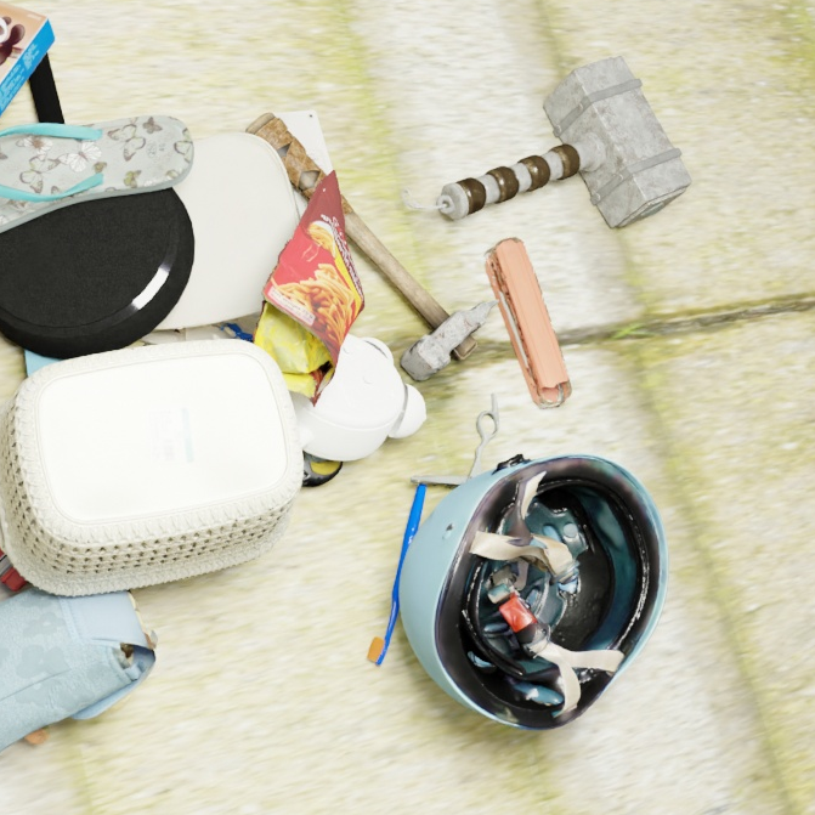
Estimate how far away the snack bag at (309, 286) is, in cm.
99.4
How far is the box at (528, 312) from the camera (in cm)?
117.1
